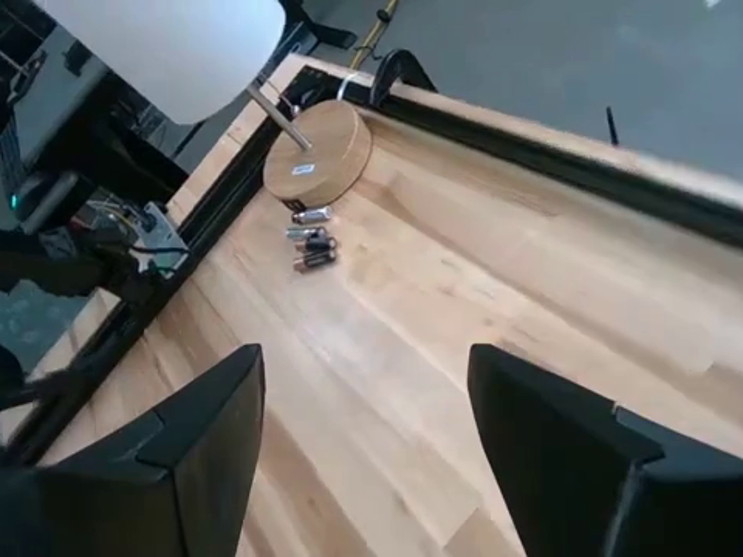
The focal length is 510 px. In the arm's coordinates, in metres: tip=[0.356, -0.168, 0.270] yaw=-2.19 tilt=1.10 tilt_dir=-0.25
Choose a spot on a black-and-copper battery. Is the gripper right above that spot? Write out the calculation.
Black-and-copper battery: pixel (315, 260)
Spot straight below the gripper: (617, 540)
Offset right in the picture ≈ -0.209 m
Offset up in the picture ≈ 0.286 m
Picture right, in the arm's axes = (cos(yaw), sin(yaw)) = (cos(-2.19), sin(-2.19)) = (-0.580, -0.814)
Picture up, in the arm's axes = (-sin(yaw), cos(yaw)) = (0.814, -0.580)
Move = offset right × picture right + offset up × picture up = -0.209 × (-0.580, -0.814) + 0.286 × (0.814, -0.580) = (0.354, 0.004) m
Goal = tip + move = (0.356, -0.168) + (0.354, 0.004) = (0.710, -0.164) m
Distance to move = √(0.354² + 0.004²) = 0.354 m
Lined up (within 0.02 m)? 0.354 ≥ 0.02, so no
